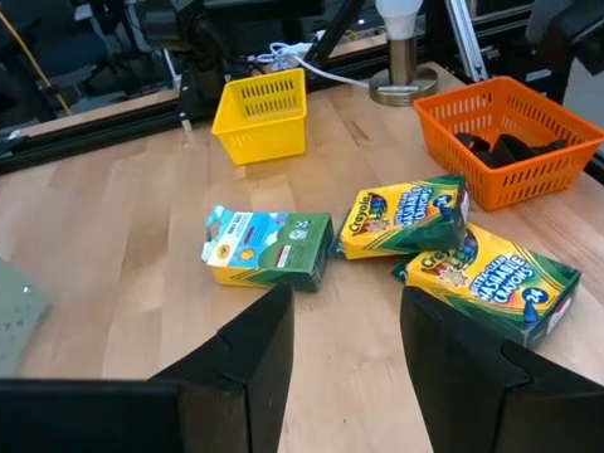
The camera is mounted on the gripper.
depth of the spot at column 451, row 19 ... 22.9 in
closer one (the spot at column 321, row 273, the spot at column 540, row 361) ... The spot at column 540, row 361
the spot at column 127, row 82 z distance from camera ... 120.6 in
